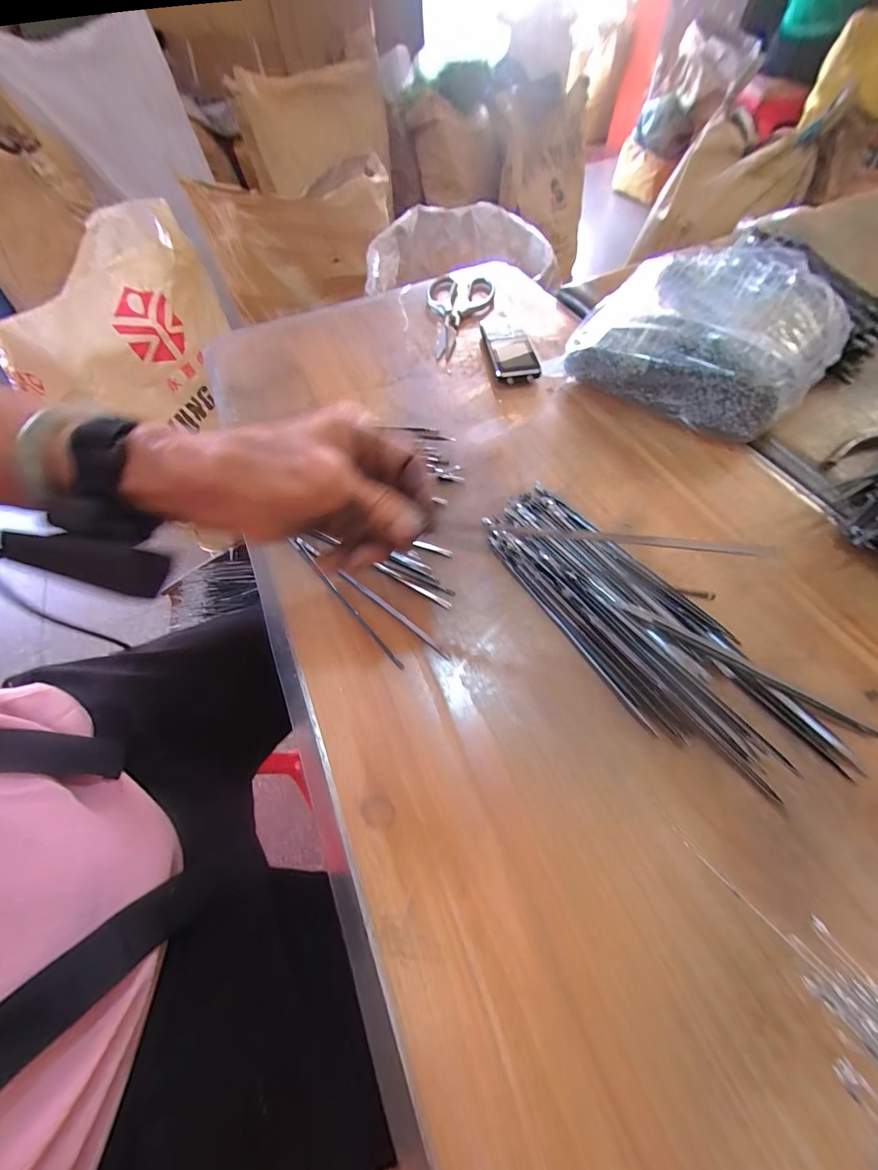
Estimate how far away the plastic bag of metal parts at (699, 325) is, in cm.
40.8
